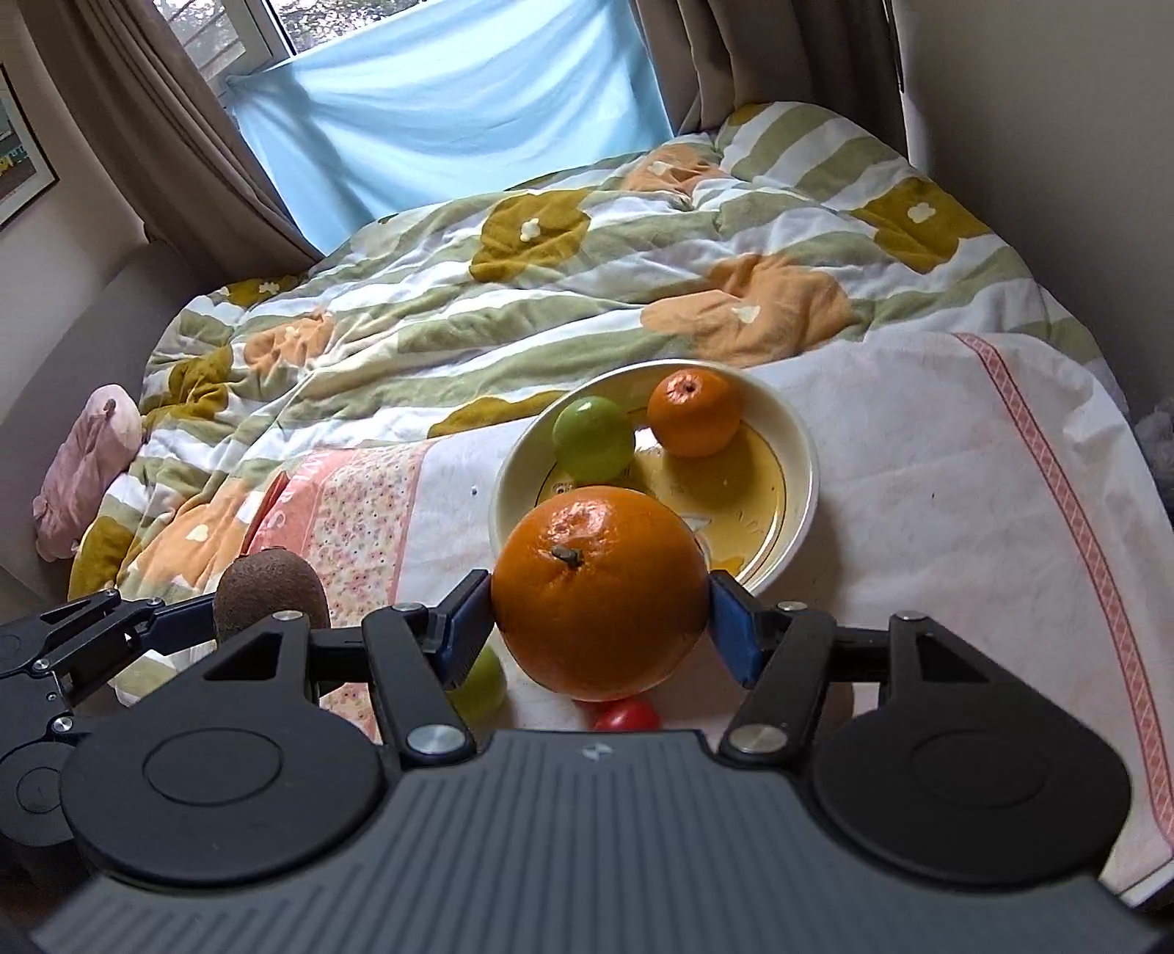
Thinking about the bowl at (780,435), would the cloth at (442,100) need to go farther away from the camera or closer to the camera to end up in the same spot?
closer
Can you tell me if the bowl at (780,435) is right or left of the cloth at (442,100) in this shot?
right
Left or right: which way does the bowl at (780,435) travel to reach the big orange at (601,581) in this shot?
left
Check this for me: is the big orange at (601,581) wider than 10 cm?
no
Tell me whether the bowl at (780,435) has to head closer to the camera or farther from the camera to reach the big orange at (601,581).
closer
in the picture, is the bowl at (780,435) down or up relative to the big orange at (601,581)?
up
